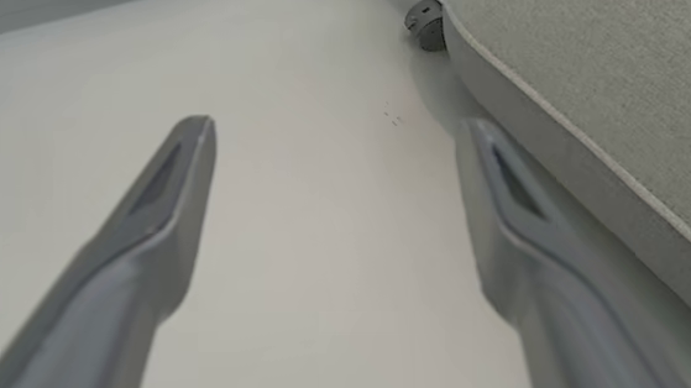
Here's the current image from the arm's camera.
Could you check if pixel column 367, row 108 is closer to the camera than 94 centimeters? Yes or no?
Yes
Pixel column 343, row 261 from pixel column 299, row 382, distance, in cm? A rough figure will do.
10 centimeters
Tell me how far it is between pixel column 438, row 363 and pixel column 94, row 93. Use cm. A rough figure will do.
37 centimeters
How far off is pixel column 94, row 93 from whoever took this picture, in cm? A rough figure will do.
54 centimeters
